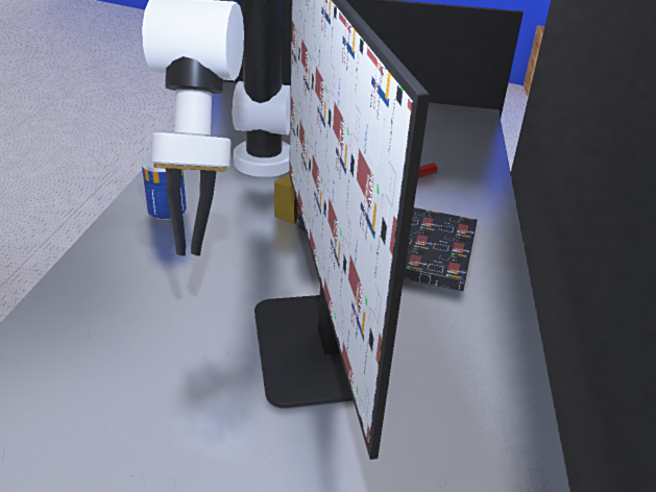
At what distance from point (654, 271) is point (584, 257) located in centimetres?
28.5

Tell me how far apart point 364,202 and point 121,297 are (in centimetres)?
57.8

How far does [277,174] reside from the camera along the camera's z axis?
4.423 feet

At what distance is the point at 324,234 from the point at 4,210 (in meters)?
2.28

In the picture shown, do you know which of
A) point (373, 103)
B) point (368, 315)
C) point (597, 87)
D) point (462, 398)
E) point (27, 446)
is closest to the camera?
point (373, 103)

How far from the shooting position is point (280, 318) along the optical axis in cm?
94.9

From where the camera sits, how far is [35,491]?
2.296 feet

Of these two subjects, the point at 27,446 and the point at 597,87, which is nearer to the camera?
the point at 27,446

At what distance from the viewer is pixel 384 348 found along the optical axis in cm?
52.0

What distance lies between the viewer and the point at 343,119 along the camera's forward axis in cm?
61.6

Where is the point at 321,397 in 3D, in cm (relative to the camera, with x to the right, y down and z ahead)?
(-0.8, 20.1, 82.1)

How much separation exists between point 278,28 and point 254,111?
17.3 centimetres

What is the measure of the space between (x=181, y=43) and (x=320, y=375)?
0.48 meters

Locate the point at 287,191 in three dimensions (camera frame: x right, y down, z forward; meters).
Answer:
(-0.077, -0.103, 1.162)

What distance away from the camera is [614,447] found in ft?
2.66

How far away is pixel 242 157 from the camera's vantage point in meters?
1.34

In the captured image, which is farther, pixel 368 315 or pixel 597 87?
pixel 597 87

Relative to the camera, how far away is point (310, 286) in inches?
40.76

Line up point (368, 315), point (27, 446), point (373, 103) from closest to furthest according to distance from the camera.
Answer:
1. point (373, 103)
2. point (368, 315)
3. point (27, 446)

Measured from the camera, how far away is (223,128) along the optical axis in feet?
5.09

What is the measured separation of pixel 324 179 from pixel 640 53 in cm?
52.2

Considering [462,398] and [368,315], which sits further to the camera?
[462,398]

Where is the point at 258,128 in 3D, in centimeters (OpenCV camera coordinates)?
(-14.8, -24.9, 130.7)
